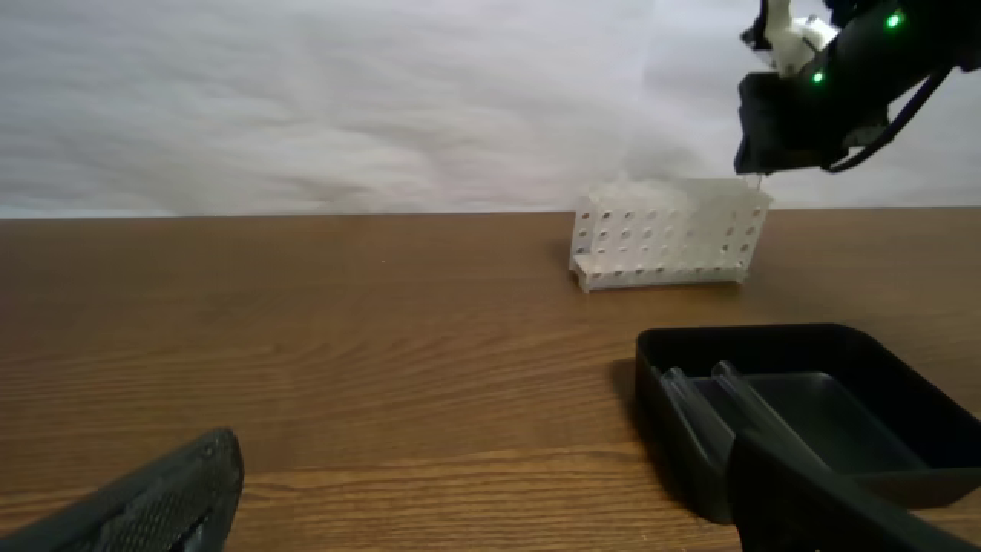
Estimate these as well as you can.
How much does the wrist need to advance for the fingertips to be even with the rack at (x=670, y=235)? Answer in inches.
Around 15.0 in forward.
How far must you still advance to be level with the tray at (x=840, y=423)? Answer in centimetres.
19.9 cm or so.
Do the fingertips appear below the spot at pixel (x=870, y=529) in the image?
No.
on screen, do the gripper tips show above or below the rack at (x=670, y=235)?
In the photo, the gripper tips are below the rack at (x=670, y=235).
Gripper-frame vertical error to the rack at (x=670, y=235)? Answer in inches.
In the gripper's frame, the vertical correction needed to align with the rack at (x=670, y=235) is 4.0 in down.
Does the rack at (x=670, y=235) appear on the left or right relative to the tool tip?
Looks like right.
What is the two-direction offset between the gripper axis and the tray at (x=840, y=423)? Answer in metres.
Move the gripper 0.247 m right and 0.170 m down.
